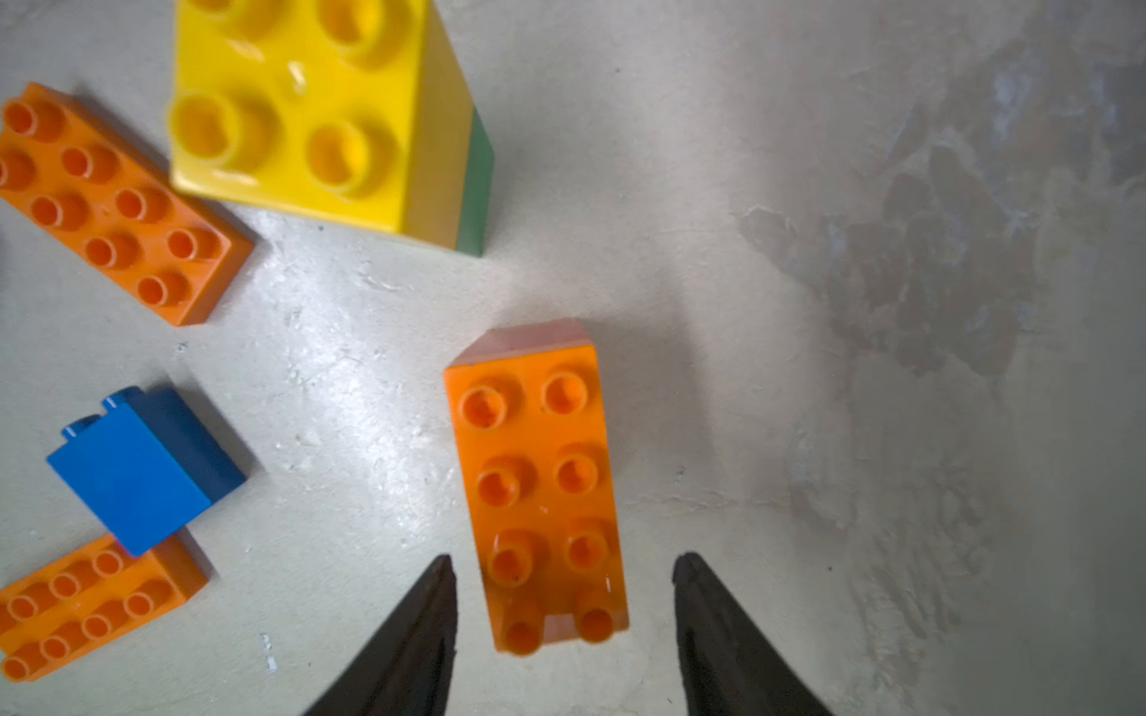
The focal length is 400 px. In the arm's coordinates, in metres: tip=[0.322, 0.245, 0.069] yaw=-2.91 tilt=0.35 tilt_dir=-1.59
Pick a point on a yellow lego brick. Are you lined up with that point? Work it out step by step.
Yellow lego brick: pixel (320, 117)
Spot straight below the gripper: (569, 584)
Gap right in the image ≈ -0.037 m
Gap up in the image ≈ 0.086 m
Image right, in the arm's axes = (cos(yaw), sin(yaw)) = (cos(-2.91), sin(-2.91)) = (-0.973, -0.230)
Image up, in the arm's axes = (-sin(yaw), cos(yaw)) = (0.230, -0.973)
Move = gap right × image right + gap up × image up = -0.037 × (-0.973, -0.230) + 0.086 × (0.230, -0.973) = (0.056, -0.075) m
New position = tip + move = (0.322, 0.245) + (0.056, -0.075) = (0.378, 0.170) m
Length of the move = √(0.056² + (-0.075)²) = 0.094 m
Lined up (within 0.02 m)? 0.094 ≥ 0.02, so no
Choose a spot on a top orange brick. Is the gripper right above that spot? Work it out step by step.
Top orange brick: pixel (97, 197)
Spot straight below the gripper: (569, 584)
Gap right in the image ≈ -0.135 m
Gap up in the image ≈ 0.089 m
Image right, in the arm's axes = (cos(yaw), sin(yaw)) = (cos(-2.91), sin(-2.91)) = (-0.973, -0.230)
Image up, in the arm's axes = (-sin(yaw), cos(yaw)) = (0.230, -0.973)
Move = gap right × image right + gap up × image up = -0.135 × (-0.973, -0.230) + 0.089 × (0.230, -0.973) = (0.152, -0.056) m
New position = tip + move = (0.322, 0.245) + (0.152, -0.056) = (0.474, 0.189) m
Length of the move = √(0.152² + (-0.056)²) = 0.162 m
Lined up (within 0.02 m)? 0.162 ≥ 0.02, so no
